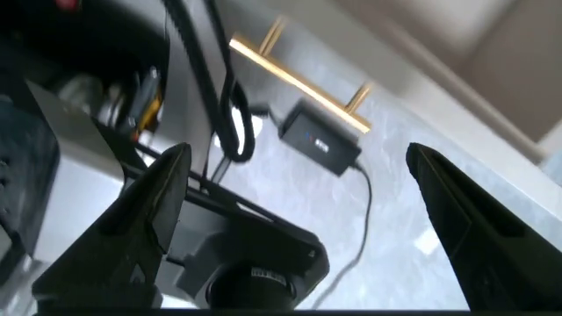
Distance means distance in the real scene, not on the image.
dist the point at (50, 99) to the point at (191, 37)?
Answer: The distance is about 8.0 in.
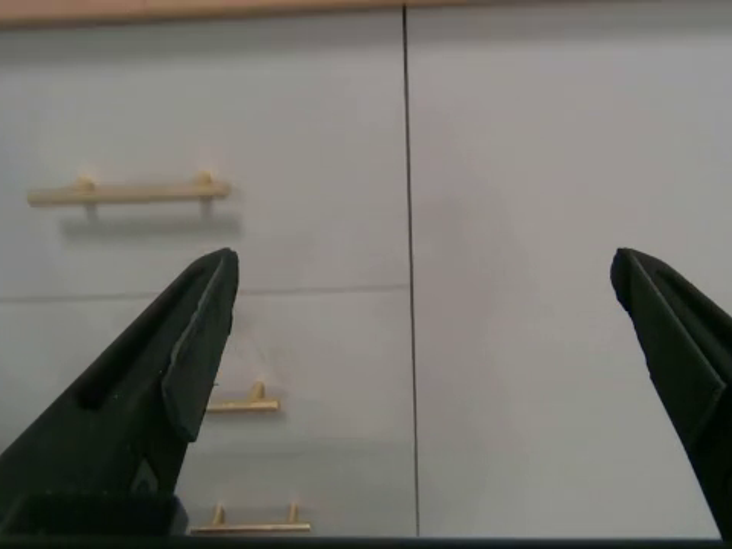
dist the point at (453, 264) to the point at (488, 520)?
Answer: The distance is about 17.2 in.
